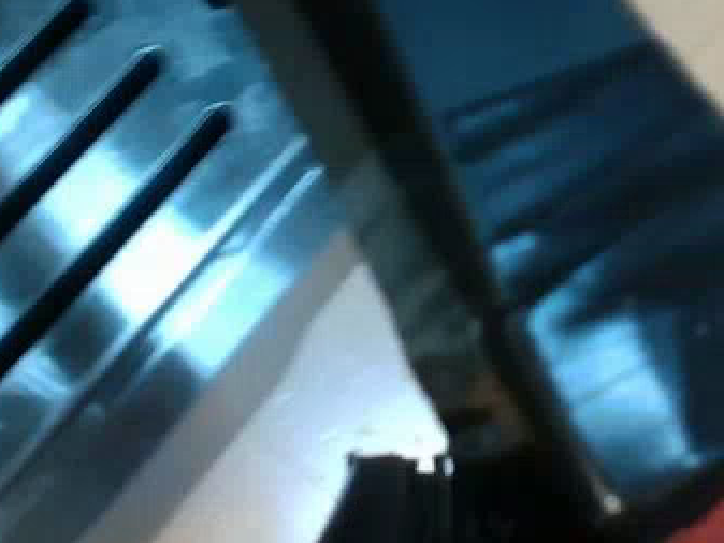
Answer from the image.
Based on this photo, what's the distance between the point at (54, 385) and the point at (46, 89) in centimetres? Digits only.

5.2

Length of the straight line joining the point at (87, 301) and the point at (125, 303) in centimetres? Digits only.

0.6

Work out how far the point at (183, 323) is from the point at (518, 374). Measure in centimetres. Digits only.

13.8

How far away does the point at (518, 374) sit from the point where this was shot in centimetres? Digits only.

9.2

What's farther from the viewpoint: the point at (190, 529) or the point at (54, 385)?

point at (190, 529)

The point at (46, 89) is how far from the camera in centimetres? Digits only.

22.8

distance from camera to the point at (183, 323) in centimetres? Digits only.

22.4

